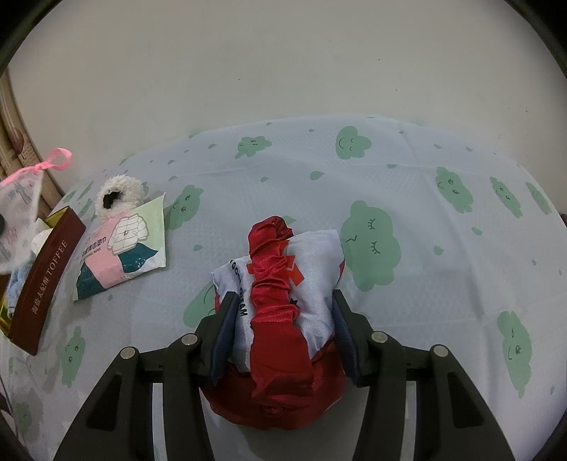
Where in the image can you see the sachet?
[16, 199]

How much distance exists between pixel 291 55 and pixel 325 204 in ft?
0.66

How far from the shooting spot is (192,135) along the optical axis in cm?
29.7

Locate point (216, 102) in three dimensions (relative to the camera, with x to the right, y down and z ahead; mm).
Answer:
(-94, -197, 255)

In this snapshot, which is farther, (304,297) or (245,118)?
(245,118)

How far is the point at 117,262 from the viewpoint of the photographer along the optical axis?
0.439 ft

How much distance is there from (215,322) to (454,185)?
8.50 inches

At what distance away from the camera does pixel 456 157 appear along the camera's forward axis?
176 mm

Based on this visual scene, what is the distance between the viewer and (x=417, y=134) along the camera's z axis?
204 millimetres

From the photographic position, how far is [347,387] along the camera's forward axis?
0.08 meters

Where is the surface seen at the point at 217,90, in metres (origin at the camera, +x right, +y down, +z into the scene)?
(-0.091, -0.208, 0.241)

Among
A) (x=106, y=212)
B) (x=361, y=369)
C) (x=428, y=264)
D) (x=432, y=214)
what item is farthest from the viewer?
(x=106, y=212)

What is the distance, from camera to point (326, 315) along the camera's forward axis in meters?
0.09

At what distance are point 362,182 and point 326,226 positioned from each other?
2.24 inches

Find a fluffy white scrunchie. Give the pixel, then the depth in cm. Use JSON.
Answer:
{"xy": [119, 193], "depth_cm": 16.2}

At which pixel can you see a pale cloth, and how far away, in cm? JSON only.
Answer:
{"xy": [408, 184], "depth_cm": 15.9}

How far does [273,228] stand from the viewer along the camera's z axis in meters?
0.11

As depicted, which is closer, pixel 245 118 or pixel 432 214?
pixel 432 214

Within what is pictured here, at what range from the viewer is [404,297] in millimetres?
103

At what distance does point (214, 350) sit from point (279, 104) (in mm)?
284
